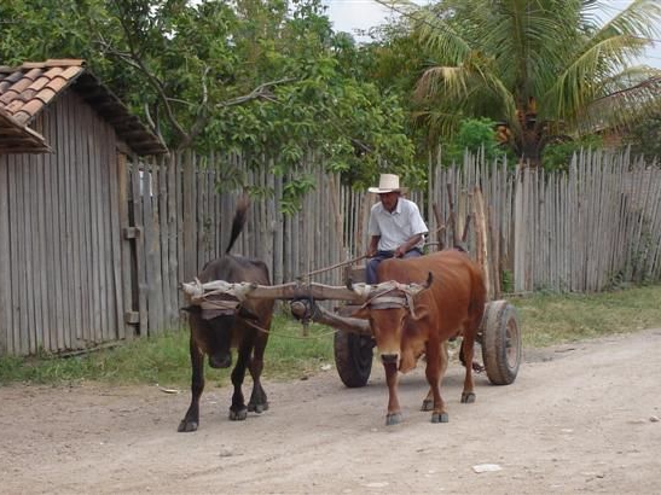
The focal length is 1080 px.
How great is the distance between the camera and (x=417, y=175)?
15.0 m

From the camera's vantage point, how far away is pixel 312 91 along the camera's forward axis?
1317 cm

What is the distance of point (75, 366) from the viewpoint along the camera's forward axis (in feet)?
39.2

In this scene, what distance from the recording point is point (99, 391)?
11.2 meters

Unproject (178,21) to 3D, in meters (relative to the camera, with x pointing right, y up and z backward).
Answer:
(-1.81, 2.69, -12.85)

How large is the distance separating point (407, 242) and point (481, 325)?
1272 mm

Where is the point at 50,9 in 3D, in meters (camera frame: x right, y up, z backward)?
(-3.31, 2.81, -12.73)

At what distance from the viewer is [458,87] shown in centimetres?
2126

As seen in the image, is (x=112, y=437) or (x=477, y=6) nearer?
(x=112, y=437)

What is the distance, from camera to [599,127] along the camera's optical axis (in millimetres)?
23251

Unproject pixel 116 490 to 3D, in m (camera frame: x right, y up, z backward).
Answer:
(-1.40, -1.60, -7.08)

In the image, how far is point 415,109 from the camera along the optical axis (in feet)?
75.9

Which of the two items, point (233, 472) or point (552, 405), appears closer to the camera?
point (233, 472)

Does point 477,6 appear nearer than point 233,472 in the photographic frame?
No

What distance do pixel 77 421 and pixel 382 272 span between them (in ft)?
10.3

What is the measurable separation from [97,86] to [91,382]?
140 inches

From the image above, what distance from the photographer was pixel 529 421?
879 cm

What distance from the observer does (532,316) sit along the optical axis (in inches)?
633

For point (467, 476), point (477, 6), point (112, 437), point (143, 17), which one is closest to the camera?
point (467, 476)

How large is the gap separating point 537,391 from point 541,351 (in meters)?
3.34

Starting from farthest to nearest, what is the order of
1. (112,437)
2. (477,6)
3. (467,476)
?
(477,6), (112,437), (467,476)

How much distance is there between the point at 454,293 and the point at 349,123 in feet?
15.8

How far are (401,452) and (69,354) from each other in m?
5.86
